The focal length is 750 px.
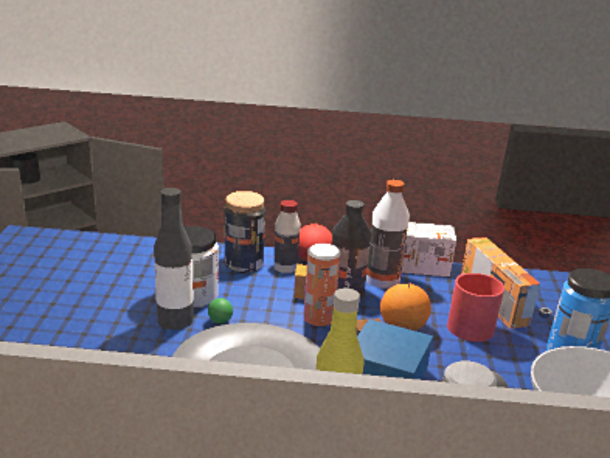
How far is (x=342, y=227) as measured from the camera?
1299mm

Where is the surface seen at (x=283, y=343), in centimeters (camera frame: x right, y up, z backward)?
(-3.4, -18.3, -118.1)

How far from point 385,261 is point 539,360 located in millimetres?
356

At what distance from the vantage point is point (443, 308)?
133.3cm

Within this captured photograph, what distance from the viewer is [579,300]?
1.138 meters

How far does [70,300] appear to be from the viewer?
1280 mm

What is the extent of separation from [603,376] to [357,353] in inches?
17.61

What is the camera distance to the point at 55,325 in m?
1.207

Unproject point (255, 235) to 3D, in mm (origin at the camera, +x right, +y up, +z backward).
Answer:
(-91, -12, -1374)

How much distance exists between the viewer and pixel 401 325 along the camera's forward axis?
3.995 ft

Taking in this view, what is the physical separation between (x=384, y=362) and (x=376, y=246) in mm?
340

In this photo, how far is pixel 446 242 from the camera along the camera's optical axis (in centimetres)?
141.2

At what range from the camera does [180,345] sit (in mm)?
1150

